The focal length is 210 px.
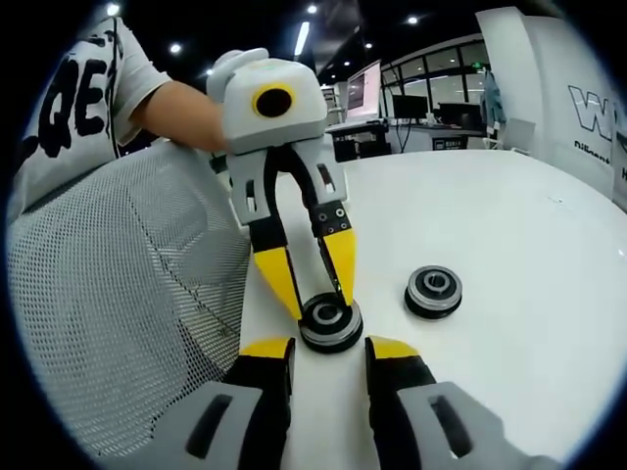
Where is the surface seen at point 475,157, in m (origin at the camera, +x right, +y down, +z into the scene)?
(0.523, -0.287, 0.524)

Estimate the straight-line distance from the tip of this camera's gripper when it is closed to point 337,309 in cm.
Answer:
1.9

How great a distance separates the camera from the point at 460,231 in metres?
0.208

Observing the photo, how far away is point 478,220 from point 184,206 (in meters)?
0.361

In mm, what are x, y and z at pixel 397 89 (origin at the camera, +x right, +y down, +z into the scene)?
(1655, -3331, 3458)

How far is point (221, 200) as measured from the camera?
0.279 m

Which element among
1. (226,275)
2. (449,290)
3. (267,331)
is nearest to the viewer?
(449,290)

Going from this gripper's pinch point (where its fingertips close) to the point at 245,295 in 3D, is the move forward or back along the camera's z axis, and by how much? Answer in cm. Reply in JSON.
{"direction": "forward", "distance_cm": 6.0}

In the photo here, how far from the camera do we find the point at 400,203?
0.295 metres

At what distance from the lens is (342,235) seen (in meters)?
0.132

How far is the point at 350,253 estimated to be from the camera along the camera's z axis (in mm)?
131

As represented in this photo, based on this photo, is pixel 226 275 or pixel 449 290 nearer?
pixel 449 290

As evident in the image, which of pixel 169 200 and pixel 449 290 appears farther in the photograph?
pixel 169 200

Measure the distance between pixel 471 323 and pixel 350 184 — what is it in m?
0.346

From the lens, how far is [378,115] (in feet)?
1.985

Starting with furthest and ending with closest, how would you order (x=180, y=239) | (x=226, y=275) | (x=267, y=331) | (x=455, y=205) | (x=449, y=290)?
1. (x=455, y=205)
2. (x=226, y=275)
3. (x=180, y=239)
4. (x=267, y=331)
5. (x=449, y=290)

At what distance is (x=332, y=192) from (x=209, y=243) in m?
0.151

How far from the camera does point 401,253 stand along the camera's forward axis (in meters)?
0.197

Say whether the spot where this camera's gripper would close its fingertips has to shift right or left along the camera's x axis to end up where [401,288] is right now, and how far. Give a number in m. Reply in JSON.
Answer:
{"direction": "right", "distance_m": 0.061}

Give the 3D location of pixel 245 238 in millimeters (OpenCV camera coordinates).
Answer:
(-106, -4, 277)

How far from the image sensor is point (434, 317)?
0.123 m

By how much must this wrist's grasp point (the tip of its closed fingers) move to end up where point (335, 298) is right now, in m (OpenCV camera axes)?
(0.006, -0.022, 0.015)

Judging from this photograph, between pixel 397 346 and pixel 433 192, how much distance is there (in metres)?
0.301

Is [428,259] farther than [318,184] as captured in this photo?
Yes

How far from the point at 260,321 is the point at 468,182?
0.433 m

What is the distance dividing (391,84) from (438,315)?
5172 mm

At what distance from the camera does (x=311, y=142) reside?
149 millimetres
